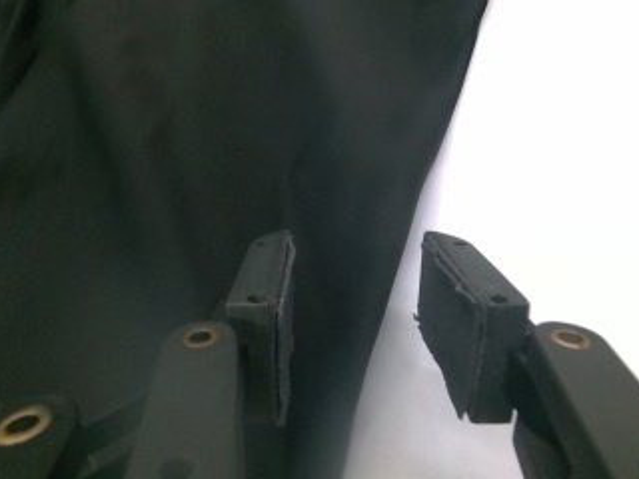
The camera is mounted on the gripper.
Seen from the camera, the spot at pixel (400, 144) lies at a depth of 0.157 m.
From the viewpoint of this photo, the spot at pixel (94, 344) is 0.127 m away.
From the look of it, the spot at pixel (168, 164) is 0.167 m from the camera.
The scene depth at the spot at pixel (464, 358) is 0.076 m.
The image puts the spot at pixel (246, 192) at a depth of 0.159 m.
